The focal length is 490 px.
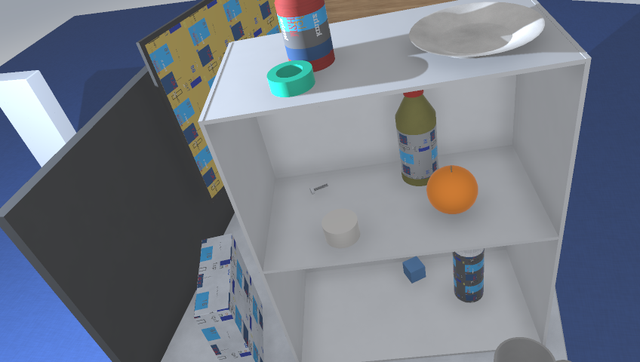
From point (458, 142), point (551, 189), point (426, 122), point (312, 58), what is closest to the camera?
point (312, 58)

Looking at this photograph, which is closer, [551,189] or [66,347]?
[551,189]

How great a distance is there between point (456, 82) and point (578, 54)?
126mm

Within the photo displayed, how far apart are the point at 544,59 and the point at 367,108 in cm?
31.8

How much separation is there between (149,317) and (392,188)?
510 mm

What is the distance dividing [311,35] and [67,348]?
76.40 inches

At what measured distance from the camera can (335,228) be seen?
711 mm

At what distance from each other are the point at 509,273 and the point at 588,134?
5.841ft

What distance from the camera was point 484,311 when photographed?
2.924 ft

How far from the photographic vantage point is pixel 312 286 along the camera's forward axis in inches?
39.81

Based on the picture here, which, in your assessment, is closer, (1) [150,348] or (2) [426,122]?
(2) [426,122]

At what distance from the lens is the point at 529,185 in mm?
746

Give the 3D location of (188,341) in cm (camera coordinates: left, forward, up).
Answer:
(26.0, 97.3, -31.7)

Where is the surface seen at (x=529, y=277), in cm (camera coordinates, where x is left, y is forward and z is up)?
(-35.7, 84.0, -16.4)

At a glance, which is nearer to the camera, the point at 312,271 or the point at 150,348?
the point at 150,348

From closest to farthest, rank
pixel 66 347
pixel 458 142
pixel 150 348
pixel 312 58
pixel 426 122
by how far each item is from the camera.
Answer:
pixel 312 58
pixel 426 122
pixel 458 142
pixel 150 348
pixel 66 347

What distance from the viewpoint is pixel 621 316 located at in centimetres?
164.4

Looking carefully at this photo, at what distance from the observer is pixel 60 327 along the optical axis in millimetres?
2088

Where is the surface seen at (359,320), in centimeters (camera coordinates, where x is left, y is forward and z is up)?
(-7.4, 92.6, -26.3)

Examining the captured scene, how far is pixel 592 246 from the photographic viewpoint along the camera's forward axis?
1.883 meters

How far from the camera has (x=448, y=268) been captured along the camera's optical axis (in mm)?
980

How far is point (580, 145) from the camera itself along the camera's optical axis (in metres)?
2.345

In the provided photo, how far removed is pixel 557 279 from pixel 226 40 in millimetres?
1470
